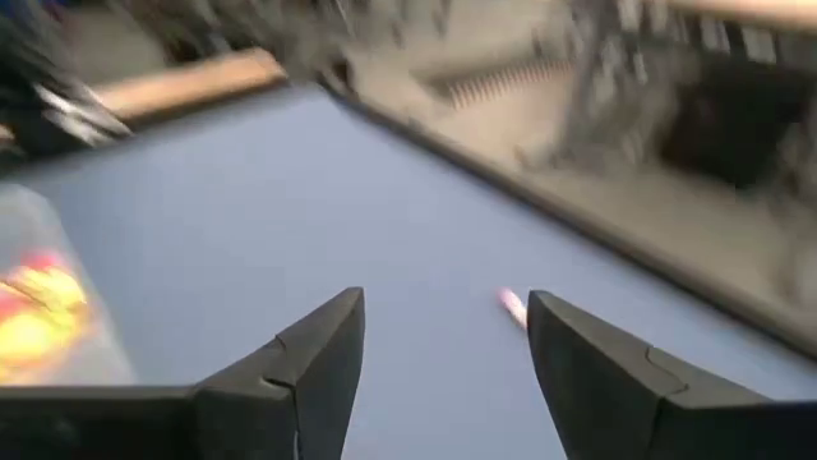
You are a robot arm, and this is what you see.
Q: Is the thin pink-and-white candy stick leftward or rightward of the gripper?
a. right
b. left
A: a
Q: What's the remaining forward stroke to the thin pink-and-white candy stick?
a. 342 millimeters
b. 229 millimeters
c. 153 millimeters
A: b
